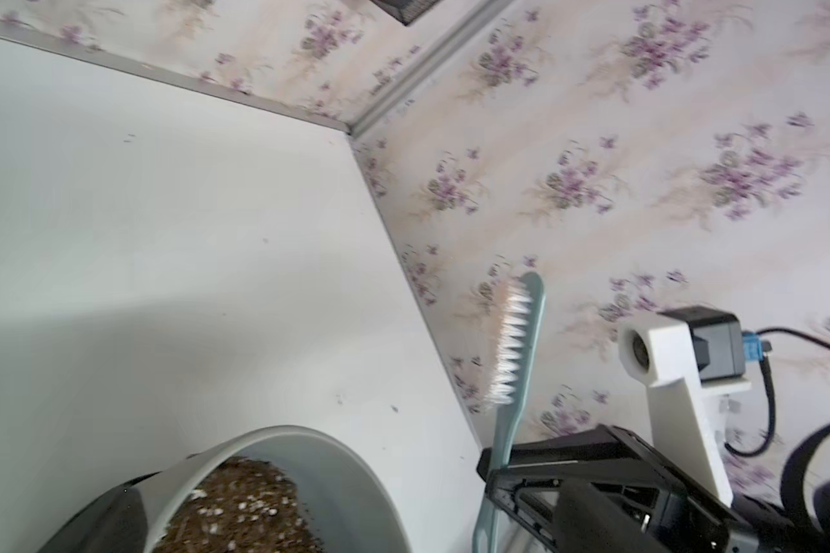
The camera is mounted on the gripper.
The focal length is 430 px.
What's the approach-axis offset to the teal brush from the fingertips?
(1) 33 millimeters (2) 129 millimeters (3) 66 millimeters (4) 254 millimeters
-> (2)
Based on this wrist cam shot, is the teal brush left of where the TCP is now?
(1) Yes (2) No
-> (2)
